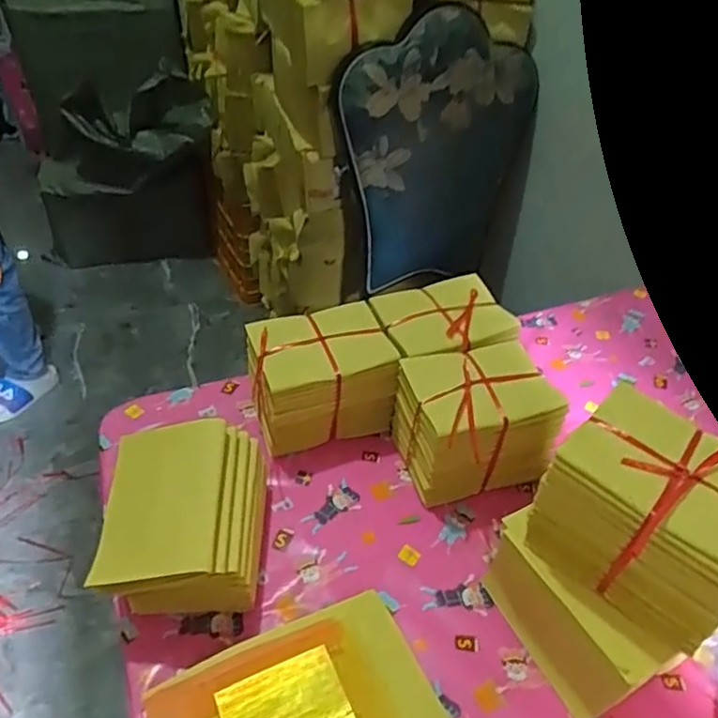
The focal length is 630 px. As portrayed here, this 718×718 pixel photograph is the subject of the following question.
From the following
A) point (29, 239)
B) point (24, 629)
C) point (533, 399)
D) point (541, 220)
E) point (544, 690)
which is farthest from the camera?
point (29, 239)

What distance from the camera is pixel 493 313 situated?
0.792 metres

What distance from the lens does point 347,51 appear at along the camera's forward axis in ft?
3.939

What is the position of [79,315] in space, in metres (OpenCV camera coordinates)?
(-0.957, -0.148, 2.169)

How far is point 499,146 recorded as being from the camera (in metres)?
1.366

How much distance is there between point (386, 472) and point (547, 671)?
27.4 centimetres

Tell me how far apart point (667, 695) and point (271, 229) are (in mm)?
1373

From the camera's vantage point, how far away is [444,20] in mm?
1143

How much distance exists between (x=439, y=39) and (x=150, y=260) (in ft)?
4.627

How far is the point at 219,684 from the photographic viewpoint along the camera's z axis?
549 mm

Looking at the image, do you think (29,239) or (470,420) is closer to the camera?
(470,420)

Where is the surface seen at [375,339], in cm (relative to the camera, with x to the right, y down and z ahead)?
(2.0, -2.3, 73.9)

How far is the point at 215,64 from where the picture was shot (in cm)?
170.0

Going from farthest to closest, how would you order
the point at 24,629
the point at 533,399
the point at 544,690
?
the point at 24,629 > the point at 533,399 > the point at 544,690

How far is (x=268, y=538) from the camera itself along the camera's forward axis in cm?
68.7

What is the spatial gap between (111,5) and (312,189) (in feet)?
3.177

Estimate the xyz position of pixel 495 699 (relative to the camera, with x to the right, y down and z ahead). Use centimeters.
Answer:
(12.5, 31.2, 57.5)

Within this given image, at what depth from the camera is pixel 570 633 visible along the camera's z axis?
1.979 feet

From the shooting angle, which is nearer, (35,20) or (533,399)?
(533,399)

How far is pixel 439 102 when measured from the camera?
1.233m

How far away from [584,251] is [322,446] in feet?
5.278

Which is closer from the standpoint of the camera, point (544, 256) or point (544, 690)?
point (544, 690)

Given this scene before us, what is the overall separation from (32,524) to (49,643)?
0.922ft
